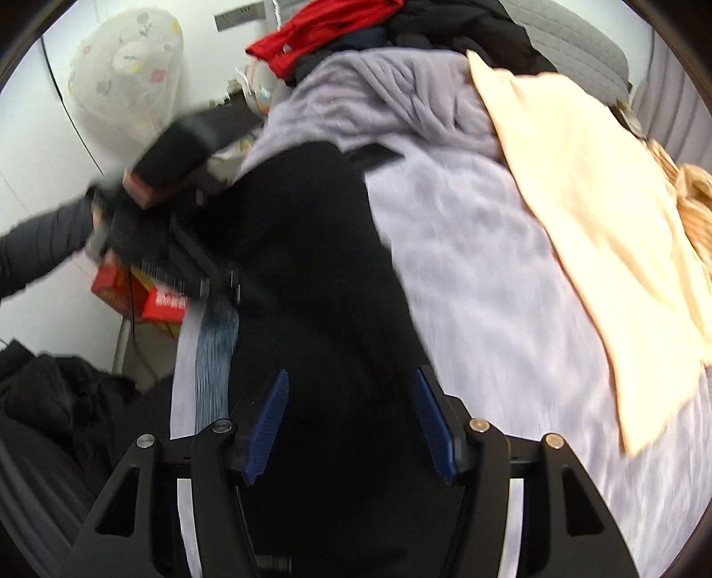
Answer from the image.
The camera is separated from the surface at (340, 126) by 362 mm.
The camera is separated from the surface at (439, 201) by 282 mm.
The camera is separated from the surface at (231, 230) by 196 mm.
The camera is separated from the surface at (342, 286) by 209 mm.
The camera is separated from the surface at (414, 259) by 252 mm.
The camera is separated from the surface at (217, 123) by 106 mm.
